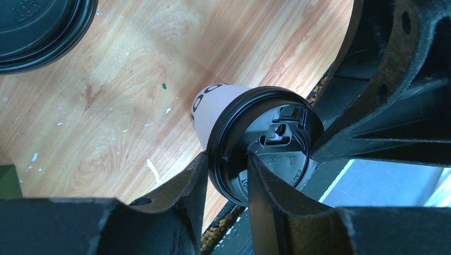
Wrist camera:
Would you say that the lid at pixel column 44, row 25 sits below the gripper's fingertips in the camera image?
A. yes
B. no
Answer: B
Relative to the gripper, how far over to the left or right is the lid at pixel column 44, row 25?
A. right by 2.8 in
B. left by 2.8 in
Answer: B
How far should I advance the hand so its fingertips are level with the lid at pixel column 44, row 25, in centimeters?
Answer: 0.8 cm
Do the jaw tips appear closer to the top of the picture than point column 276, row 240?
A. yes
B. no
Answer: A
